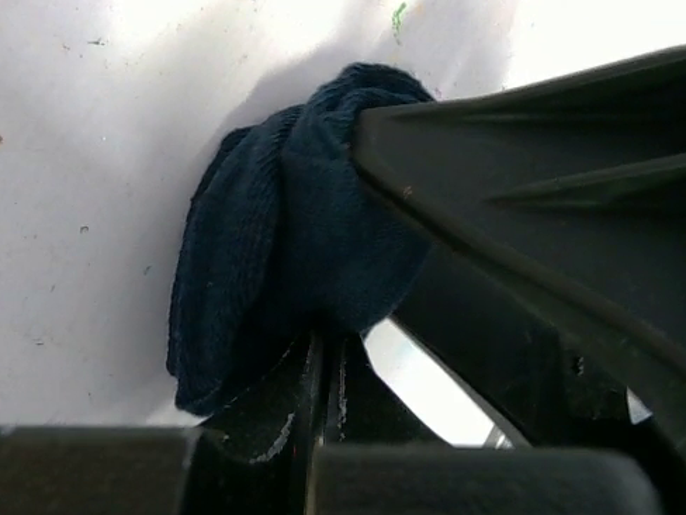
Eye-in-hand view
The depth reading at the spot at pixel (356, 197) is 115 millimeters.
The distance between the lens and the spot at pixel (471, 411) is 282 millimeters.
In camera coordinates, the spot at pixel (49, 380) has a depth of 115 millimeters.
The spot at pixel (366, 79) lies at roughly 135 millimeters from the camera.
